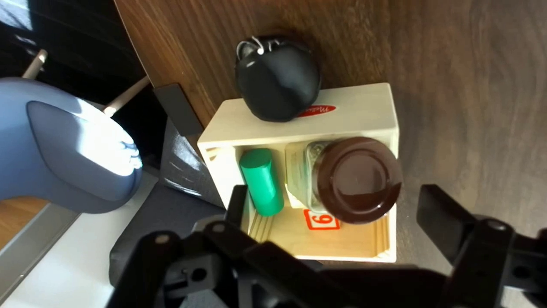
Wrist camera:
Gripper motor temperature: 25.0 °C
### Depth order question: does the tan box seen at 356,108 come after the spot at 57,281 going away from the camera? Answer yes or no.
No

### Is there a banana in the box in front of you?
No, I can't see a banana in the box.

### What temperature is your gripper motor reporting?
My gripper motor is reporting 25.0 °C.

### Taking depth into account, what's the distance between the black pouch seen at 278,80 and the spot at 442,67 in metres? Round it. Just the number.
0.12

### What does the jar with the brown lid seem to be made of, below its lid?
Clear glass or plastic

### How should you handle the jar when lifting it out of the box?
I should grip it gently but firmly around its sides and lift it straight up, so it doesn't slip or hit the box.

